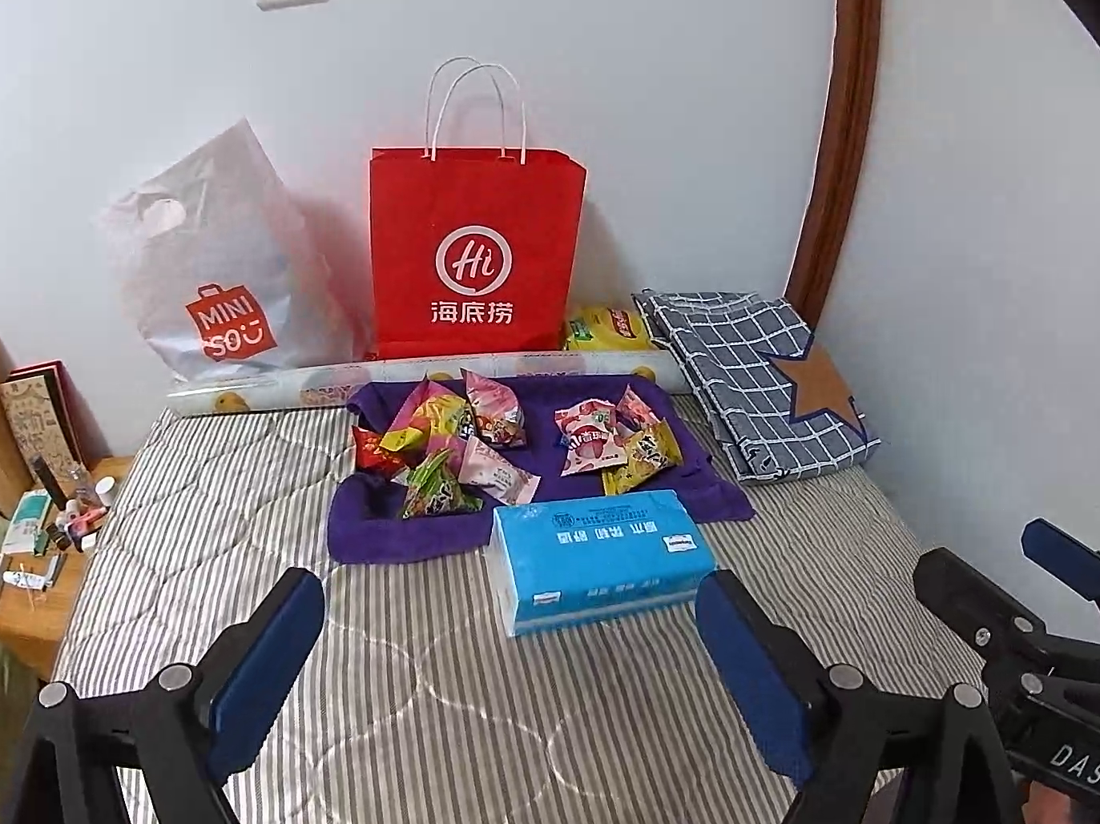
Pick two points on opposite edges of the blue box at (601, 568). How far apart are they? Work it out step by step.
Real size ≈ 9.3 cm
Edge pixels: (588, 498), (611, 617)
Size in the image = √((611 - 588)² + (617 - 498)²) = 121 px
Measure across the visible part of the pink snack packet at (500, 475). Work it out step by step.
Real size ≈ 7.5 cm
Edge pixels: (464, 458), (534, 492)
Size in the image = √((534 - 464)² + (492 - 458)²) = 78 px
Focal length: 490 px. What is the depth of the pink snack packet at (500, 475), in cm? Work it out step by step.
Distance = focal length × real size / size in the image = 490 × 7.5 / 78 = 47.1 cm
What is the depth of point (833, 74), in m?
0.492
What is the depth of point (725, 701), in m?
0.302
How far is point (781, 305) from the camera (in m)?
0.662
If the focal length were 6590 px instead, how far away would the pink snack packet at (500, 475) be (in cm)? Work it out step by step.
Distance = focal length × real size / size in the image = 6590 × 7.5 / 78 = 633.7 cm
